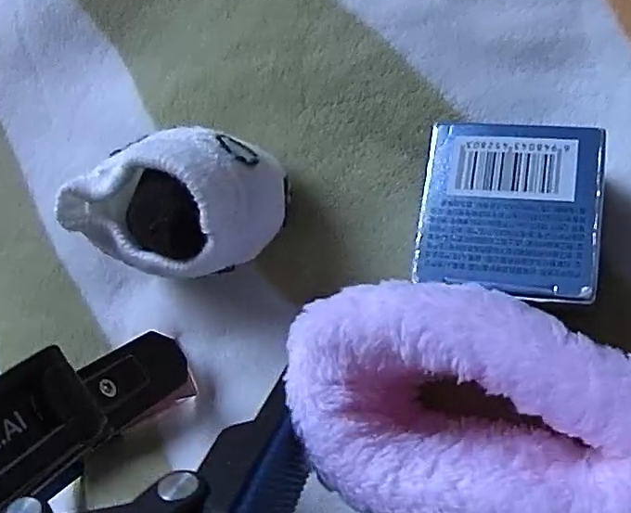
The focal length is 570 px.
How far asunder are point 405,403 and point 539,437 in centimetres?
2.2

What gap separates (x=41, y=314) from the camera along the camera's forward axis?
0.633ft

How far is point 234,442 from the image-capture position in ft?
0.309

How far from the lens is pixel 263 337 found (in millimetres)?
147

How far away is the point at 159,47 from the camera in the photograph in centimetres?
17.1

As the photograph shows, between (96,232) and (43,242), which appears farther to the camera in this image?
(43,242)

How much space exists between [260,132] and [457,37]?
0.057m

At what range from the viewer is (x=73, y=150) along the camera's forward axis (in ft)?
0.613

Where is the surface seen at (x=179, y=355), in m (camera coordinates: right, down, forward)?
(-0.039, 0.027, 0.153)

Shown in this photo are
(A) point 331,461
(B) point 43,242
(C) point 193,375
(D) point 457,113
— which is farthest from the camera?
(B) point 43,242

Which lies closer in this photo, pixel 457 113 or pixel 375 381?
pixel 375 381

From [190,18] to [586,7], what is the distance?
0.383 feet

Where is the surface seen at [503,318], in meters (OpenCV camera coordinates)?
(0.028, 0.009, 0.081)

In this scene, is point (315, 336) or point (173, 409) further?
point (173, 409)

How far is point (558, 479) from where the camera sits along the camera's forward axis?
0.232 ft

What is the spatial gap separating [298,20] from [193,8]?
1.61 inches

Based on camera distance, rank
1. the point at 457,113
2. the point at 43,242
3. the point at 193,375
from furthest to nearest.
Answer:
the point at 43,242 → the point at 193,375 → the point at 457,113

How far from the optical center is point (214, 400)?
15.2 cm

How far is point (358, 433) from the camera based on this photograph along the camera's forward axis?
8.7cm

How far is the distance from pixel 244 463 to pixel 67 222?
8.1cm

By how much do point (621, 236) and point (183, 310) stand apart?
4.65 inches

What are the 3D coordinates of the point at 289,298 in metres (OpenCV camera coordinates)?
(-0.007, 0.011, 0.145)

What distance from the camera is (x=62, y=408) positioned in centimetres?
13.4
